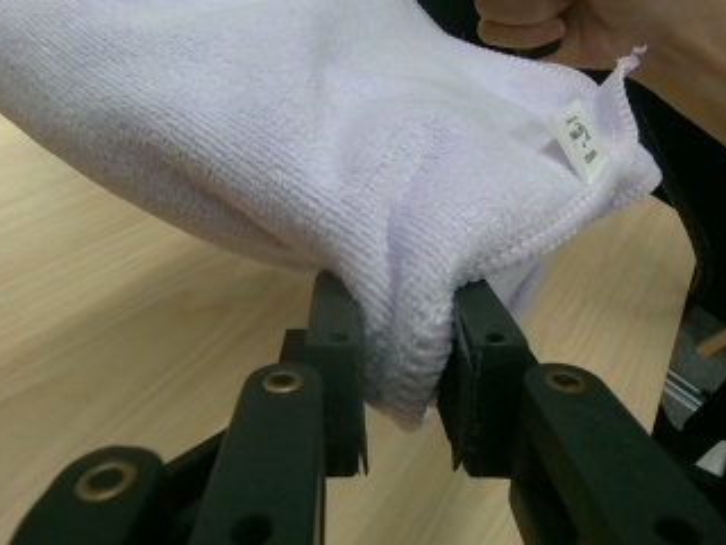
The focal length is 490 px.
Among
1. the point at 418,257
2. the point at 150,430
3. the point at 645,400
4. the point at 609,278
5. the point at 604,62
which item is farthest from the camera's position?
the point at 609,278

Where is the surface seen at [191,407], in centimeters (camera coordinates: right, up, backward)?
(-8.2, -6.5, -23.3)

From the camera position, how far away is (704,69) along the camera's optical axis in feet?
0.84

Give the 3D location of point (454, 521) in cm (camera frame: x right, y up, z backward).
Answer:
(4.4, -11.9, -23.6)

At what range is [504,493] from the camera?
0.831ft

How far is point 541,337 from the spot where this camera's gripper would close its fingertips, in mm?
252

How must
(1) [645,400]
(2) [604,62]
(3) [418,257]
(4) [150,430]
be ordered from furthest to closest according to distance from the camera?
(1) [645,400] > (2) [604,62] > (4) [150,430] > (3) [418,257]

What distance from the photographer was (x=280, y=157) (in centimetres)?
9.8

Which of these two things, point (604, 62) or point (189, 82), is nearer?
point (189, 82)

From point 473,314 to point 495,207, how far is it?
25mm

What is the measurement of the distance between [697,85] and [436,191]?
9.64 inches

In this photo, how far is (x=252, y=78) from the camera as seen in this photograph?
0.11 meters

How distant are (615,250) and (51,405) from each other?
1.403ft

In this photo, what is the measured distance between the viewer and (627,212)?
19.10 inches

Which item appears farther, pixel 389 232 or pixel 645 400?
pixel 645 400

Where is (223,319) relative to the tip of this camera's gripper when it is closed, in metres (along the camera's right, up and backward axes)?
(-0.084, -0.018, -0.157)

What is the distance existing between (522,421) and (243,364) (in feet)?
0.67

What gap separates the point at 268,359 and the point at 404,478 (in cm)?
9.2

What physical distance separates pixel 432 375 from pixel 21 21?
0.12 m

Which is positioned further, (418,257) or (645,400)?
(645,400)

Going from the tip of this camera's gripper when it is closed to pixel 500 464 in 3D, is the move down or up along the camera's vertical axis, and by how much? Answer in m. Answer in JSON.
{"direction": "down", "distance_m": 0.024}

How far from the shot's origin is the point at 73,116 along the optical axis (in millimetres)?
103

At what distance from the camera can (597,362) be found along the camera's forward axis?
13.27 inches

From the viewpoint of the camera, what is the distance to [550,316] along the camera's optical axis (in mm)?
353

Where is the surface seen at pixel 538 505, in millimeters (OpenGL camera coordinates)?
(25, -33, -70)

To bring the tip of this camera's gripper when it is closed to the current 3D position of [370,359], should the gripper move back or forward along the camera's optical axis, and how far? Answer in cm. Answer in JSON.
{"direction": "back", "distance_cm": 2.1}

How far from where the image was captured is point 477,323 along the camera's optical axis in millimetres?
82
